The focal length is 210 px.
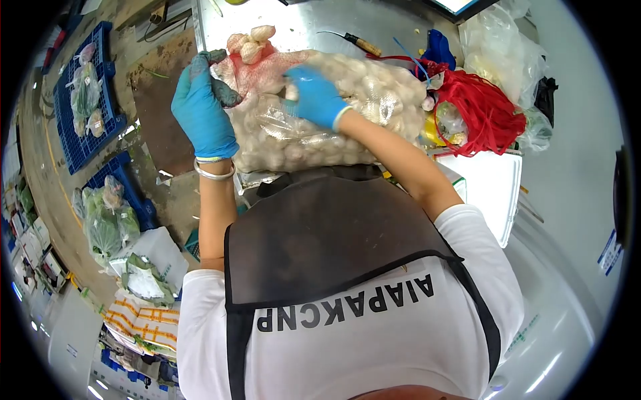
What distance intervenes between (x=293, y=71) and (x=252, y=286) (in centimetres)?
34.5

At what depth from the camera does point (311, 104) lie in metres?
0.333

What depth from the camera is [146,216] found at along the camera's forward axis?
1280 millimetres

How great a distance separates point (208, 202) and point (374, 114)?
0.338 meters

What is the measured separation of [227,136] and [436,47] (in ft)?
2.162

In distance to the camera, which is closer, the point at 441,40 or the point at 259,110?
the point at 259,110

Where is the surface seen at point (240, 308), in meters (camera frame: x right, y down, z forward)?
(-0.072, 0.105, 0.166)

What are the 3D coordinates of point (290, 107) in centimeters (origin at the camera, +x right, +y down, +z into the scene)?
(-4.9, -17.0, 36.0)

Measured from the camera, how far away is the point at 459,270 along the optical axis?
166mm

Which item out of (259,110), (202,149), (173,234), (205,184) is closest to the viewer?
(202,149)

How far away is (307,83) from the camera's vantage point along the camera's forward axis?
321 mm

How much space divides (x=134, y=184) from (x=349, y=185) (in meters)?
1.864

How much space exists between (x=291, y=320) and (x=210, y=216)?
0.641ft

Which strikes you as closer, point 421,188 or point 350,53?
point 421,188

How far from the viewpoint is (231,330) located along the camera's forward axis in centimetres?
14.9

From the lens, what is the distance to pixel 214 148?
0.702ft

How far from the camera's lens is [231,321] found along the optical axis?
156mm

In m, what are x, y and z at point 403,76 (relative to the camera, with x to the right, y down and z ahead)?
(0.198, -0.276, 0.377)

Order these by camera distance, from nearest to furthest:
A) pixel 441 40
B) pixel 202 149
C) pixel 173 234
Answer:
pixel 202 149, pixel 441 40, pixel 173 234

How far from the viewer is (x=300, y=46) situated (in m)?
0.432

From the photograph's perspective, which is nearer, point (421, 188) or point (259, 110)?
point (421, 188)

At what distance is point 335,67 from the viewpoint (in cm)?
36.5

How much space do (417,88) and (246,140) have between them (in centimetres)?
39.7
